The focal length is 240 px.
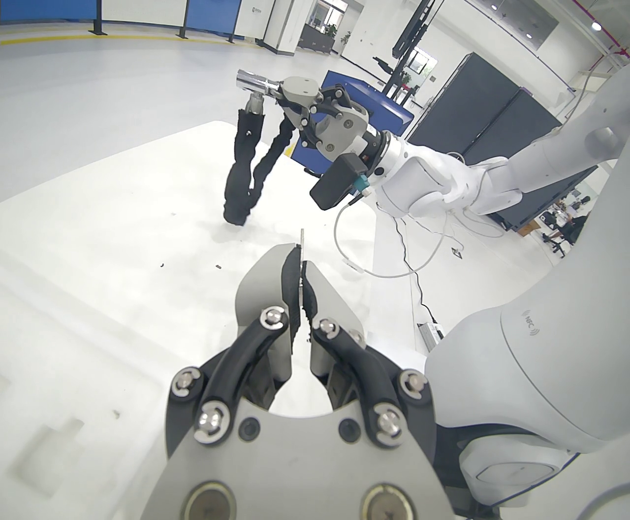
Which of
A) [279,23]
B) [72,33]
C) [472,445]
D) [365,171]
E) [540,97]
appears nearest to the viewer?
[365,171]

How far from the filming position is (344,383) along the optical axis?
80mm

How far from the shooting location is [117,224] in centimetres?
36.0

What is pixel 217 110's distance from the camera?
7.122ft

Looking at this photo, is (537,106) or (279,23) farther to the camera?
(279,23)

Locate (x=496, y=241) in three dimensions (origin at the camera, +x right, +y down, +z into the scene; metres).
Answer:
(2.908, -0.340, 3.373)

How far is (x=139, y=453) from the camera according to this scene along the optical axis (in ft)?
0.698

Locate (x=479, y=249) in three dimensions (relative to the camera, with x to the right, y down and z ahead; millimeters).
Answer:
(2214, -181, 2847)

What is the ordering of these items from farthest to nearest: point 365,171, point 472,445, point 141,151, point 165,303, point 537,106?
point 537,106, point 141,151, point 472,445, point 165,303, point 365,171

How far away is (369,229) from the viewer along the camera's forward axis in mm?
686

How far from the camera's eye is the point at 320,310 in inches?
3.82

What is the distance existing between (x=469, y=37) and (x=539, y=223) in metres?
3.936

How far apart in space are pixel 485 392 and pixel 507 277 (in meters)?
3.246

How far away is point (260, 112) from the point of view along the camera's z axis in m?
0.290

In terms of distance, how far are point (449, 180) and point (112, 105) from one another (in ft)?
7.353

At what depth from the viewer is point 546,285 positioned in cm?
30.2

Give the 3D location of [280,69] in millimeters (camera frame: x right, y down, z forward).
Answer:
(-351, -3372, 3950)

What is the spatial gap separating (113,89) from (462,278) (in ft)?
11.126

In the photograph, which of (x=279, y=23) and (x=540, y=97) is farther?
(x=540, y=97)

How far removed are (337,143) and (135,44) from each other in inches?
145.47

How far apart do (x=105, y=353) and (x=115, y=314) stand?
49mm

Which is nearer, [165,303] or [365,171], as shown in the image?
[365,171]

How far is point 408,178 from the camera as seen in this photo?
0.362 metres
